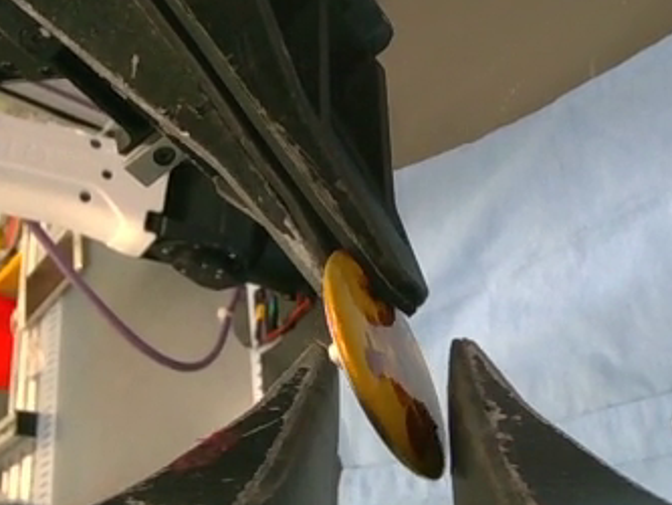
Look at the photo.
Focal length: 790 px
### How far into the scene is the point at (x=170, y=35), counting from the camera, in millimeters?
151 millimeters

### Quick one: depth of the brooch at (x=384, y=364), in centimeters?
12.7 centimeters

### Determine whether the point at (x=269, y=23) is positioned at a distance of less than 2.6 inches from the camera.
no

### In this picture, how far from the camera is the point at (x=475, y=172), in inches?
20.8 inches

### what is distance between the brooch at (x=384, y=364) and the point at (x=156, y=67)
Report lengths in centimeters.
7.1 centimeters

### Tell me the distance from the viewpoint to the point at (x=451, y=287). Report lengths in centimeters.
51.3 centimeters

